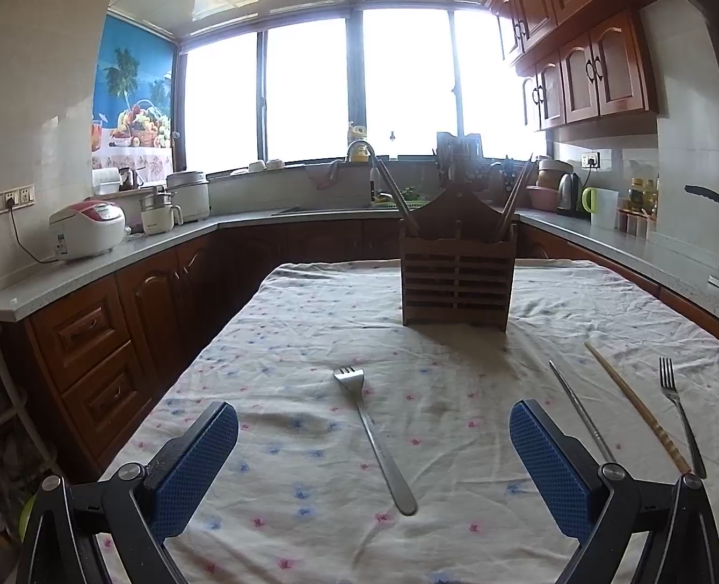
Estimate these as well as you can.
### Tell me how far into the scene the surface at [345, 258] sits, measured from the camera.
148.8 centimetres.

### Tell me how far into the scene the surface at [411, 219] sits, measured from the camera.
40.4 centimetres.

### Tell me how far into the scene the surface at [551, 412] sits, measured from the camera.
24.3 centimetres.

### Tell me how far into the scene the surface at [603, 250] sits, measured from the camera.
70.7 centimetres.

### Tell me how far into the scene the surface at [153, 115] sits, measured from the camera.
168.0 centimetres.

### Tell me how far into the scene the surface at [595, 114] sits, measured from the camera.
94.2 centimetres.

